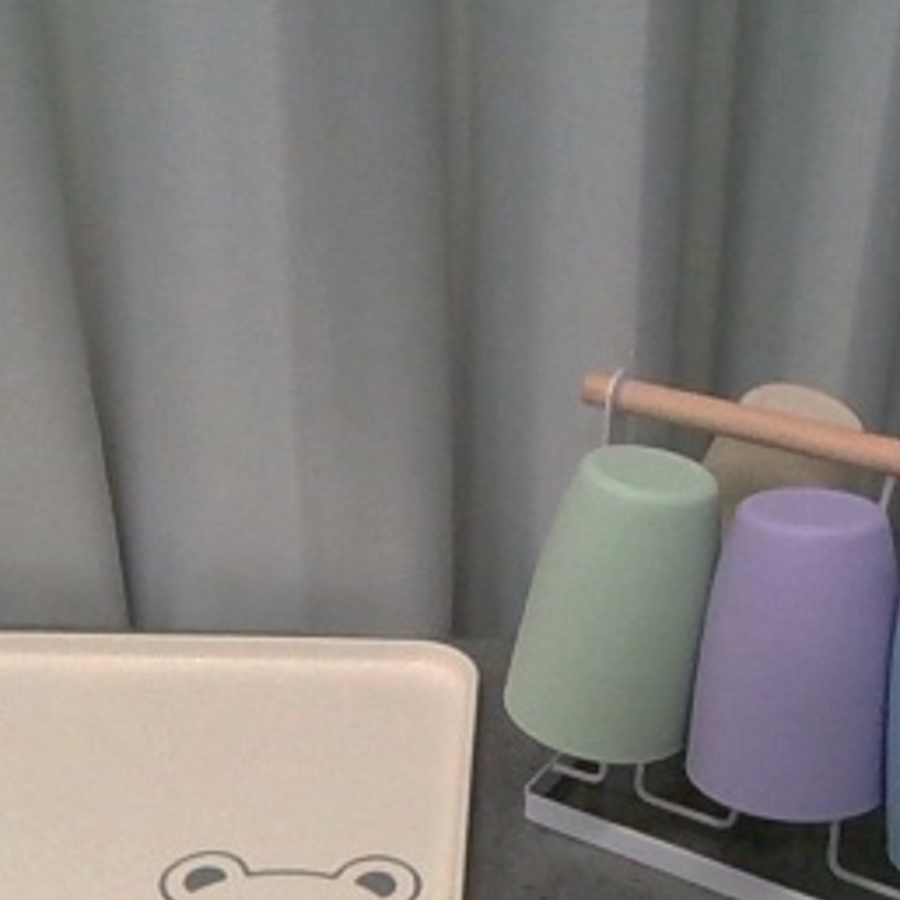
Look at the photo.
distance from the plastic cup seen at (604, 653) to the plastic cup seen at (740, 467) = 0.092 m
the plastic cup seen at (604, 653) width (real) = 0.069 m
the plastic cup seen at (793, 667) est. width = 0.064 m
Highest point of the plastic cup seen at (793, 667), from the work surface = 0.166 m
